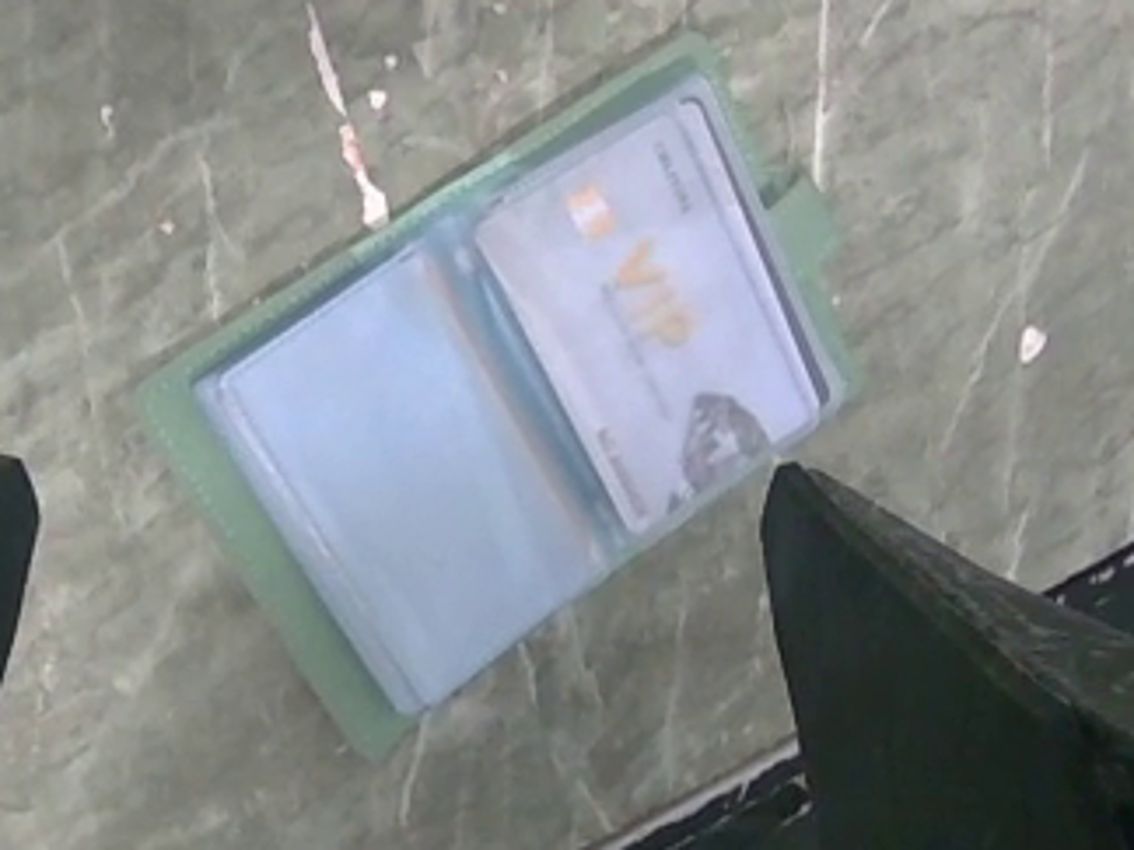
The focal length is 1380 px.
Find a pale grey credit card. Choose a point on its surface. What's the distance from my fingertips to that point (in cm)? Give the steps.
Where the fingertips would meet: at (459, 500), depth ~ 14.9 cm
Pale grey credit card: at (628, 264), depth ~ 31.6 cm
Forward = object depth - fingertip depth = 31.6 - 14.9 = 16.7 cm
Right of the fingertips ~ 4.0 cm
Down from the fingertips ~ -3.3 cm
Distance = sqrt(forward**2 + right**2 + down**2) = sqrt(16.7**2 + 4.0**2 + (-3.3)**2) = 17.5 cm
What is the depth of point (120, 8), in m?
0.280
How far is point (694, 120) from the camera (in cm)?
31.6
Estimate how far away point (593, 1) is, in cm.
31.9
